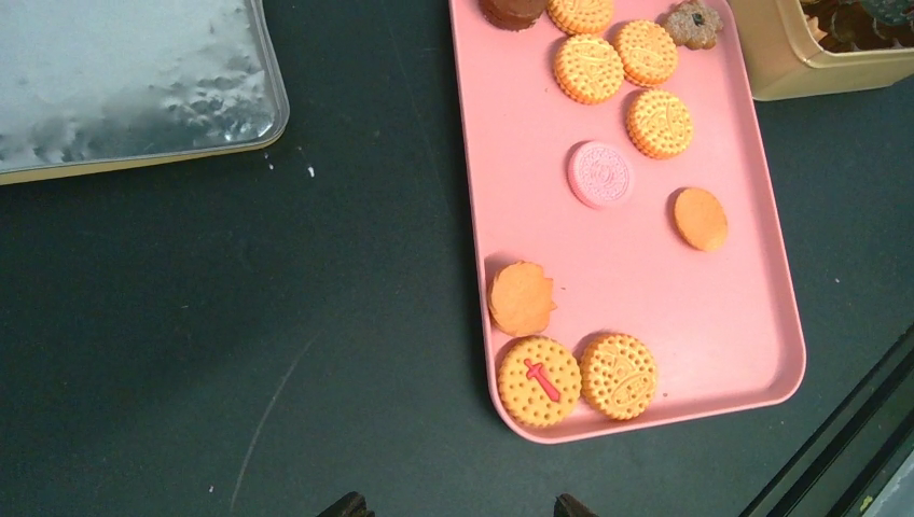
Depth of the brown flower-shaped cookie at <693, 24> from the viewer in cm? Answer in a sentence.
The image puts the brown flower-shaped cookie at <693, 24> at a depth of 33.3 cm.
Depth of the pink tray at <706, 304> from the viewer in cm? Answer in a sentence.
The image puts the pink tray at <706, 304> at a depth of 30.3 cm.
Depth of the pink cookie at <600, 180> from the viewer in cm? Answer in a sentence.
The image puts the pink cookie at <600, 180> at a depth of 29.2 cm.
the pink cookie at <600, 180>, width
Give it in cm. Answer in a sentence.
The estimated width of the pink cookie at <600, 180> is 4.2 cm.
